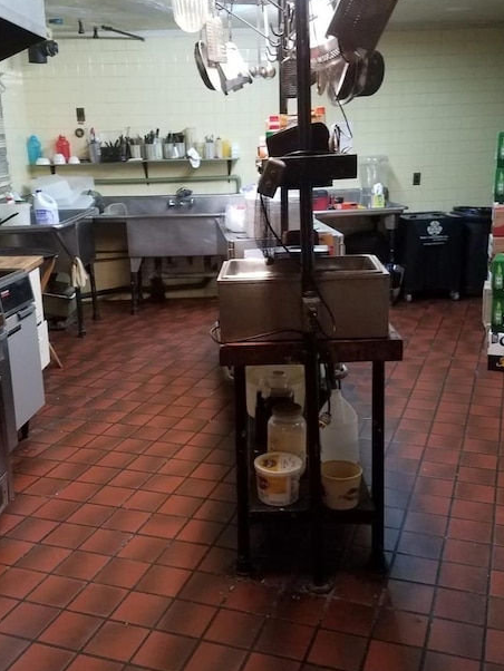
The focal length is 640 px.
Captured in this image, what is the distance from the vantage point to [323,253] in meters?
2.36

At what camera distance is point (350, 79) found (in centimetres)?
198

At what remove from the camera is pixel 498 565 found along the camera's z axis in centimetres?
211

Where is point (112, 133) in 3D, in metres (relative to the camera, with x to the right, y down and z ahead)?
(-1.22, -1.77, 5.55)

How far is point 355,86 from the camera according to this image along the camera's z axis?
2002mm

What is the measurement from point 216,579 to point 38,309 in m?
1.87

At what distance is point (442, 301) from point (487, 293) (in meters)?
1.32

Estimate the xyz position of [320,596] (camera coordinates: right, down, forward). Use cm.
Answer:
(21, 80, 200)

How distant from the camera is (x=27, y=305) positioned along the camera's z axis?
2.95m

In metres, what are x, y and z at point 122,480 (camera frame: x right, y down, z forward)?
(-0.54, 0.60, 2.70)

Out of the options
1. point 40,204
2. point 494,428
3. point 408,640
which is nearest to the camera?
point 408,640

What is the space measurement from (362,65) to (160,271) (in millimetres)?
3907

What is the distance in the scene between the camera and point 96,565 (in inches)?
85.8

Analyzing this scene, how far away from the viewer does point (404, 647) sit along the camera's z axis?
179 cm

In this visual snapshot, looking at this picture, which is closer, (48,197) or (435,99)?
(48,197)

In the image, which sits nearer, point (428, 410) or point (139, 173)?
point (428, 410)

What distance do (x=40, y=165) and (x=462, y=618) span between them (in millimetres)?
4876

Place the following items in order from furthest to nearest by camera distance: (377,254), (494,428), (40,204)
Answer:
1. (377,254)
2. (40,204)
3. (494,428)

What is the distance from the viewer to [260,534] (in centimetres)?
232

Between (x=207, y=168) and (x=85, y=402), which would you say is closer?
(x=85, y=402)

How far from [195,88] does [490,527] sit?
14.6 feet

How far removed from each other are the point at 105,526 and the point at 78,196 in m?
3.67

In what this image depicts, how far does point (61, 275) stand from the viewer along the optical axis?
16.4 ft
